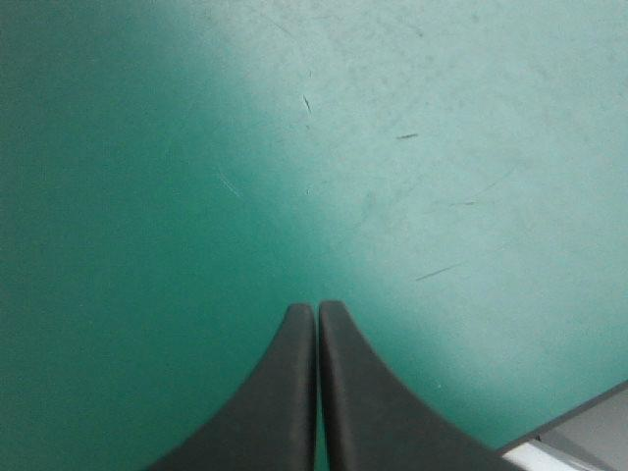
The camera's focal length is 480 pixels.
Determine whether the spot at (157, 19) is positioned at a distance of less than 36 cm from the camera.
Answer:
Yes
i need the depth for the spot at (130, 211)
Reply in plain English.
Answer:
22.6 cm or so.
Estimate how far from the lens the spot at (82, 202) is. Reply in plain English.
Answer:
It's 23.2 cm away.
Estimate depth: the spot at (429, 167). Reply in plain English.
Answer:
Estimated at 20.8 cm.
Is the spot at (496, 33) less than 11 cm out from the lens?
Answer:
No
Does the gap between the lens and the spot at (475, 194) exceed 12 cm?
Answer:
Yes
